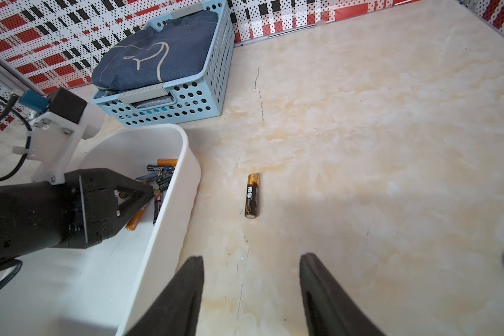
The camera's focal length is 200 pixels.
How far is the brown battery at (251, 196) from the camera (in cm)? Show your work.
Actual size: about 5.2 cm
Edge pixels: (250, 218), (253, 173)
Apparent size = sqrt((253 - 250)^2 + (218 - 173)^2) = 45 px
Depth = focal length * actual size / apparent size = 200 * 5.2 / 45 = 23.1 cm
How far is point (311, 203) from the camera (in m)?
0.23
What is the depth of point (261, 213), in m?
0.23
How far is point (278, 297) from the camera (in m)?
0.19
